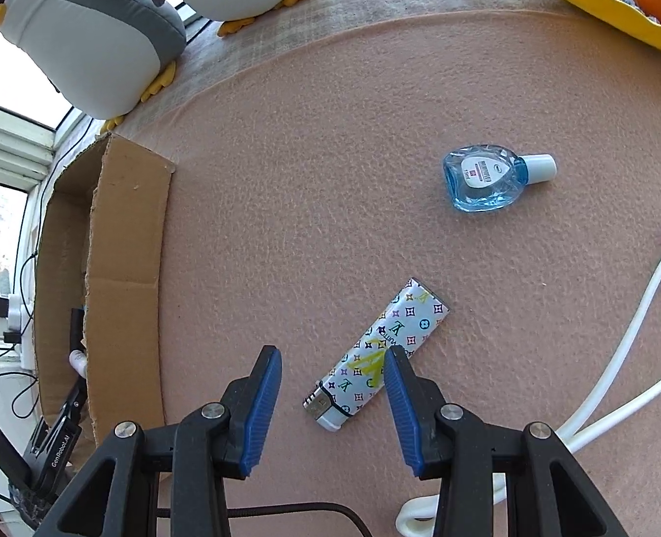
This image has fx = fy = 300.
The distance between the camera and the point at (412, 257) comes out to 137 mm.
When the point at (159, 380) and the point at (582, 206) are compared by distance to the camera, the closer is the point at (582, 206).
Measured in 3D, the distance from the point at (503, 150) to the point at (412, 257) is 68 mm.
Seen from the camera, the point at (75, 279) lies further off than the point at (252, 120) by about 55 mm.
Between the point at (503, 150) and the point at (208, 340), the lens is nearest to the point at (503, 150).
Straight-line distance, the point at (159, 380) to the point at (252, 120): 195 mm.
